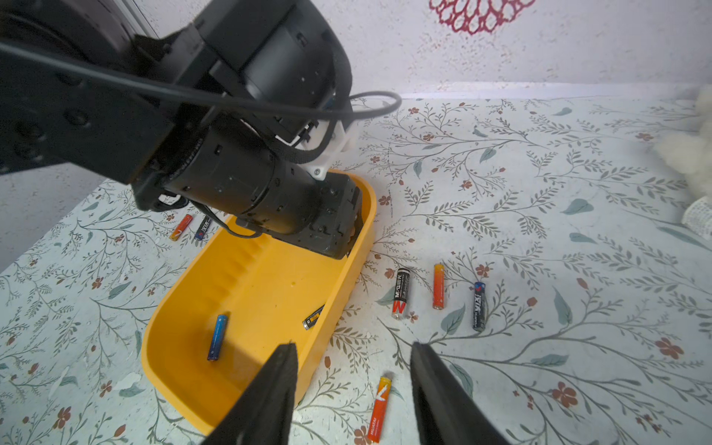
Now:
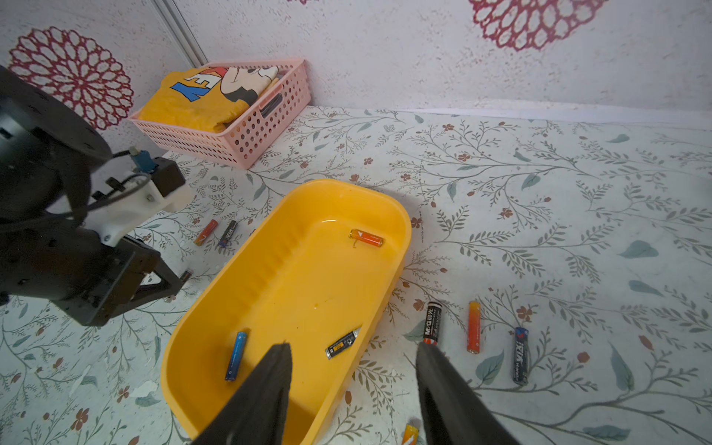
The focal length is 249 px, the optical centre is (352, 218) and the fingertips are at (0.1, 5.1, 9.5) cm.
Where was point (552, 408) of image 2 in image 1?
[506, 347]
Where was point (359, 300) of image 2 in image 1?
[334, 274]
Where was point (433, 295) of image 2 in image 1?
[402, 263]
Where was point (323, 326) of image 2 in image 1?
[300, 301]
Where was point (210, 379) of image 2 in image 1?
[193, 361]
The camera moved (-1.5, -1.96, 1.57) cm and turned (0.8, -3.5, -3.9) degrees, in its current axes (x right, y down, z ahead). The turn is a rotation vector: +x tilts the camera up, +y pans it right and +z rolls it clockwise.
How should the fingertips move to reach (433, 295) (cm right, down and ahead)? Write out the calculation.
Same point in image 1: (402, 263)
Lens distortion: small, but non-square pixels can throw off triangulation
Estimated depth ≈ 26.6 cm
Right of the camera ≈ 8.6 cm
Down from the camera ≈ 7.7 cm
From the fingertips = (right, down, depth) - fingertips = (8.6, 7.7, 26.6) - (0.1, 5.1, 9.5) = (8.5, 2.6, 17.1) cm
If I closed now, would that point be between the fingertips? no
